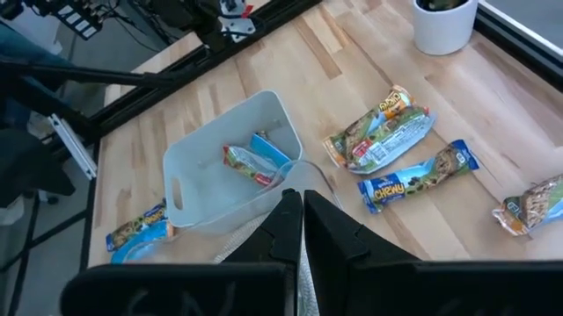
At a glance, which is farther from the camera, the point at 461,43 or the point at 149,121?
the point at 149,121

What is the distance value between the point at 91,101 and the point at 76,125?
2.343 metres

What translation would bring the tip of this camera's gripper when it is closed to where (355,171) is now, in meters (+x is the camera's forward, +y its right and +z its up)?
(0.251, 0.085, -0.001)

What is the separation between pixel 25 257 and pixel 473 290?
2661 millimetres

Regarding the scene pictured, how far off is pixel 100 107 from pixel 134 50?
126.5cm

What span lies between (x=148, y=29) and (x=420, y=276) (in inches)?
70.43

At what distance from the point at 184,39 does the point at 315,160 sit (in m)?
0.532

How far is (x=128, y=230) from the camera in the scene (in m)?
0.461

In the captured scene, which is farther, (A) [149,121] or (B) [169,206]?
(A) [149,121]

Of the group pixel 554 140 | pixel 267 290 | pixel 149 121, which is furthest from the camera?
pixel 149 121

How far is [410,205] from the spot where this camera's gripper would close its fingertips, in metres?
0.265

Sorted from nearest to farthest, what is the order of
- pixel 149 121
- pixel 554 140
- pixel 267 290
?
pixel 267 290, pixel 554 140, pixel 149 121

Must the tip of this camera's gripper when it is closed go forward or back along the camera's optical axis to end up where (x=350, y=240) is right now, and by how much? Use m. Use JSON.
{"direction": "back", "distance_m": 0.041}

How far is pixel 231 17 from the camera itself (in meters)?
0.601

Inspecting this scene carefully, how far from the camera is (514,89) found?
343mm

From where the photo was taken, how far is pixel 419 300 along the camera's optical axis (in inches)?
1.49

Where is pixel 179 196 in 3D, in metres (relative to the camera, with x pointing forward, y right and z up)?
(0.406, -0.142, -0.057)

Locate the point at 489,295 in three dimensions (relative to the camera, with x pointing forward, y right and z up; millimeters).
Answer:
(36, 26, -18)

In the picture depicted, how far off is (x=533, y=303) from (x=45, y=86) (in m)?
0.737

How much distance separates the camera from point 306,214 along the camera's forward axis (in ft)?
0.304

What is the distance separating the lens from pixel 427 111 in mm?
353

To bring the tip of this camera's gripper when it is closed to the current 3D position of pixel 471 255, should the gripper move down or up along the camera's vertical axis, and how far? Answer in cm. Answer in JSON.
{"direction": "down", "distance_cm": 8.2}

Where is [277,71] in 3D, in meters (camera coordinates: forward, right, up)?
(0.532, -0.004, 0.157)

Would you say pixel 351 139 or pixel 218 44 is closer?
pixel 351 139

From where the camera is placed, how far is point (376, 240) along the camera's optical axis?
0.069 m

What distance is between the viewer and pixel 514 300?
0.036 metres

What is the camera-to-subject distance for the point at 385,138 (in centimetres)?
36.2
